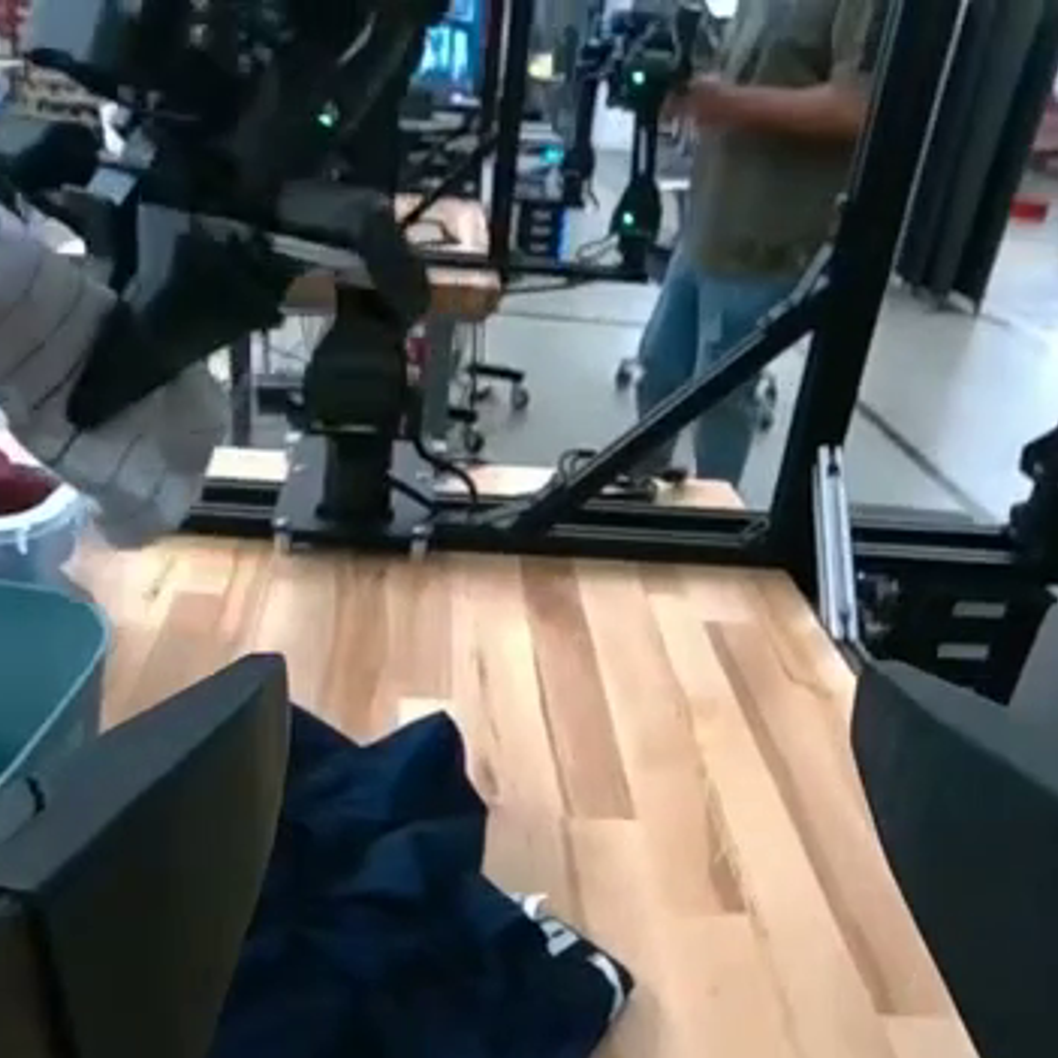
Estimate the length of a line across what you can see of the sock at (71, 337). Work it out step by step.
Physical size ≈ 5.5 cm
Edge pixels: (1, 405), (114, 297)
Size in pixels = √((114 - 1)² + (405 - 297)²) = 156 px
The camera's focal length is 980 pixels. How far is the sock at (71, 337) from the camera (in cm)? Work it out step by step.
Depth = focal length × physical size / size in pixels = 980 × 5.5 / 156 = 34.6 cm
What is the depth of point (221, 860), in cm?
8.7
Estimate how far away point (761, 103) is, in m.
2.127
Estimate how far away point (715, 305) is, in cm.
246.1
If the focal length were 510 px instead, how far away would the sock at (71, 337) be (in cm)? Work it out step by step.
Depth = focal length × physical size / size in pixels = 510 × 5.5 / 156 = 18.0 cm
